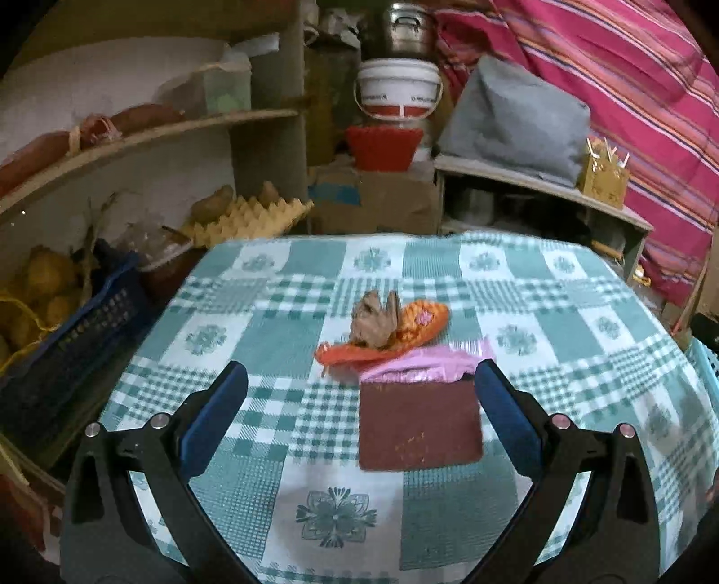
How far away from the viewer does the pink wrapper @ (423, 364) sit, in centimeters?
20.0 cm
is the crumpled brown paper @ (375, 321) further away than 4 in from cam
yes
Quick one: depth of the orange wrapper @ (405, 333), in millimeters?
257 mm
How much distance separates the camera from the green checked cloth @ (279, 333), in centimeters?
26.4 cm
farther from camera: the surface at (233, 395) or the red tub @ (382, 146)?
the red tub @ (382, 146)
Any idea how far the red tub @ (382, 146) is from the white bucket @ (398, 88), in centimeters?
28.2 cm
